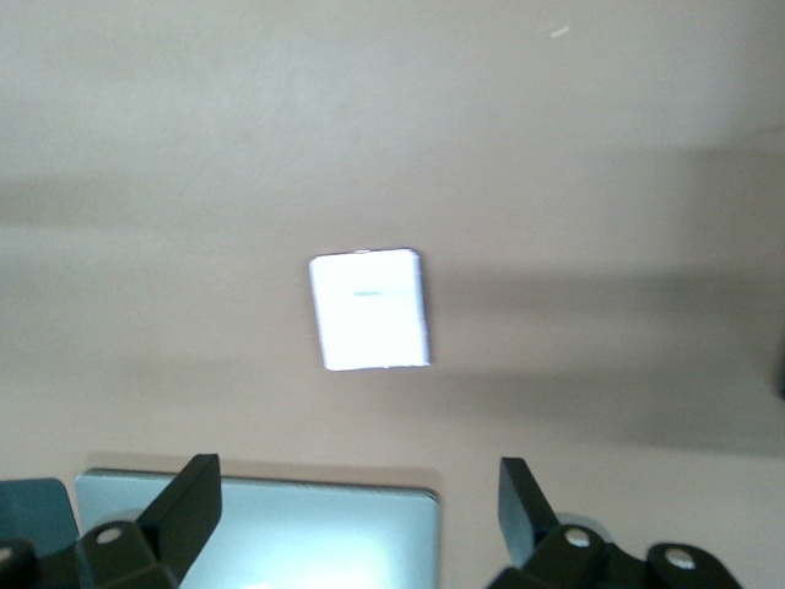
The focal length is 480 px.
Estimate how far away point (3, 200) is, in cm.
35.9
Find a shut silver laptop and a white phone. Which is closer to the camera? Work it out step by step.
Shut silver laptop: pixel (259, 534), depth: about 39.6 cm
White phone: pixel (369, 311), depth: about 35.2 cm
Compare the depths: 35.2 < 39.6
Closer: white phone
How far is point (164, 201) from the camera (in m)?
0.348
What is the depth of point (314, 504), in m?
0.385
